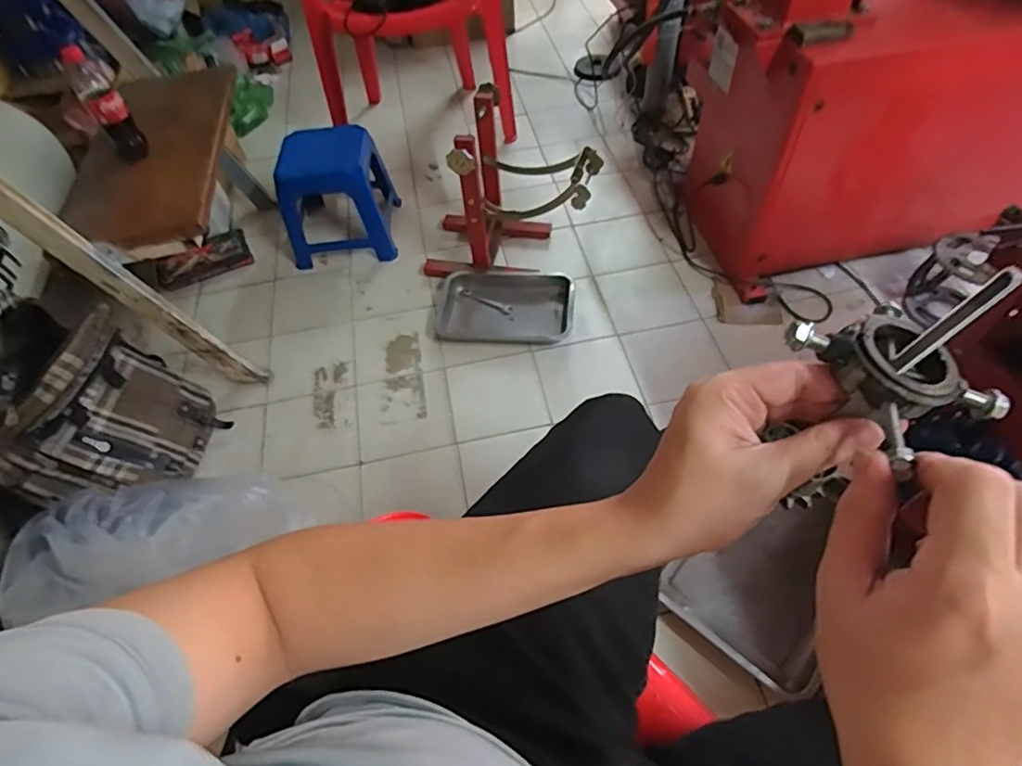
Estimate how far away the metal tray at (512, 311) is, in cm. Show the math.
Opposite edges: (433, 305), (573, 310)
True size ≈ 33.1 cm
Size in pixels = √((573 − 433)² + (310 − 305)²) = 140 px
Focal length ≈ 570 px
Distance from the camera = focal length × true size / size in pixels = 570 × 33.1 / 140 = 134.8 cm
